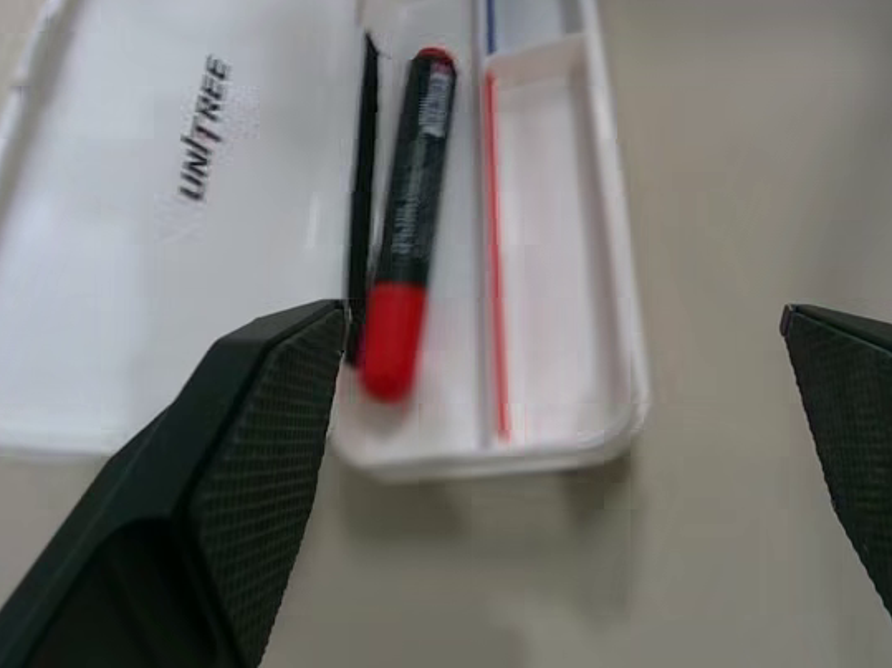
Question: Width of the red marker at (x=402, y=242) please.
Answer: 1.4 centimeters

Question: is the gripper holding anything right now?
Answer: no, the jaws are open with nothing gripped between them.

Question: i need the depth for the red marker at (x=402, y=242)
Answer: 17.3 centimeters

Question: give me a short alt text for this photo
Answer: open gripper above a white tray with a marker

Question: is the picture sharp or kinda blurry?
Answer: it's fairly soft and blurry, with the objects a bit smeared.

